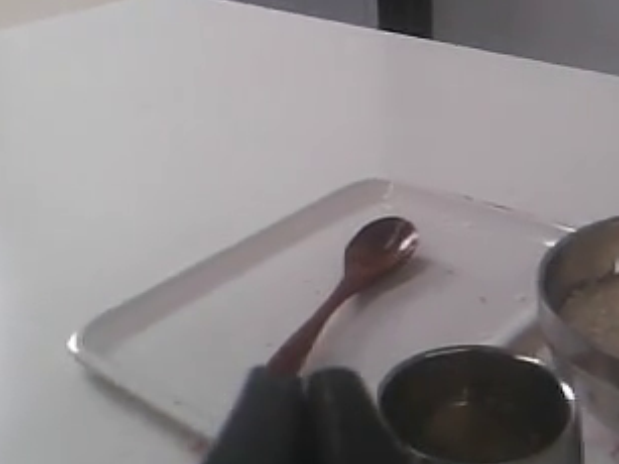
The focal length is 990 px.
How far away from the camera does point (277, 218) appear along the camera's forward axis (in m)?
0.667

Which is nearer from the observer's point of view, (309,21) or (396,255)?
(396,255)

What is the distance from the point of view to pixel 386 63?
97.4 centimetres

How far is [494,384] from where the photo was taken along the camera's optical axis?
377 millimetres

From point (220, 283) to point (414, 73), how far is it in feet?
1.382

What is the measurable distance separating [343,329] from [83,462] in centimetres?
15.4

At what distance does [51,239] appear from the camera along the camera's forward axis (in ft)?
2.190

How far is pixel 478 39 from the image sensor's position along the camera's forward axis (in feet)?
4.720

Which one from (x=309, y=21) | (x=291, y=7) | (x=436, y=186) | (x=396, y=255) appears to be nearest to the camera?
(x=396, y=255)

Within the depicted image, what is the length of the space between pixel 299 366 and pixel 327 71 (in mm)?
515

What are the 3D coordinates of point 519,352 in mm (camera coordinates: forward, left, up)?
(502, -104, -59)

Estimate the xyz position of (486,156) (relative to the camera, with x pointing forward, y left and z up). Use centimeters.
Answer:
(74.2, -13.2, 5.7)

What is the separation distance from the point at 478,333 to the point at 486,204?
0.506 ft

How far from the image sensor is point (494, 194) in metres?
0.679

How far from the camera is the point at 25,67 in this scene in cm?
105.5

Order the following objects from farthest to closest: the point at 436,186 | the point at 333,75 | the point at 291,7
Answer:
the point at 291,7 > the point at 333,75 > the point at 436,186

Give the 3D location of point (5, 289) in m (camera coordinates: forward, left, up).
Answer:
(0.608, 0.185, -0.035)

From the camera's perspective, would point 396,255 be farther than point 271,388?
Yes

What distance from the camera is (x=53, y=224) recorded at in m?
0.688

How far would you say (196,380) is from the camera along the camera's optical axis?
504 mm

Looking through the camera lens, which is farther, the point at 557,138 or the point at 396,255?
the point at 557,138

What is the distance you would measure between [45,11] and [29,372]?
0.884 m

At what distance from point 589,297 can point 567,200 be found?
204 mm
